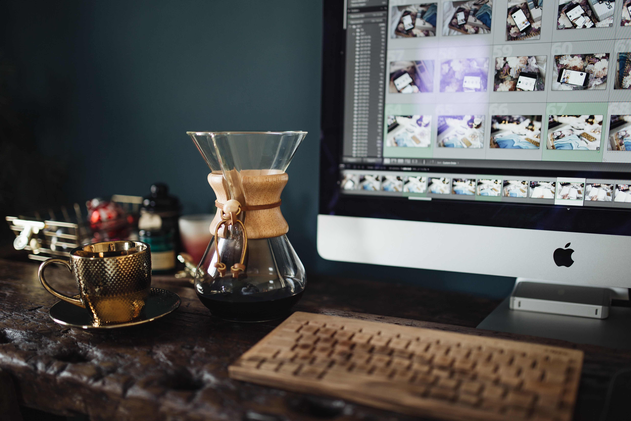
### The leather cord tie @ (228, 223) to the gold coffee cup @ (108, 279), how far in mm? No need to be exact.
Somewhere around 141 mm.

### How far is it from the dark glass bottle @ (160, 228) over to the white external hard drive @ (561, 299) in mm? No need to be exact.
About 656 mm apart.

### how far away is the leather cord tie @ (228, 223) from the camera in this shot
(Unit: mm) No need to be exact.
I'd estimate 639 mm.

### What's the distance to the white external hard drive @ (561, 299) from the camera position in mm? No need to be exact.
The camera is 769 mm from the white external hard drive @ (561, 299).

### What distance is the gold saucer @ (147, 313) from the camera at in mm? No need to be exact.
Close to 653 mm.

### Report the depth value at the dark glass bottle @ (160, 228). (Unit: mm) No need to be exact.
Somewhere near 1003 mm.

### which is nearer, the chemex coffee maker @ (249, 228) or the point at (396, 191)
That would be the chemex coffee maker @ (249, 228).

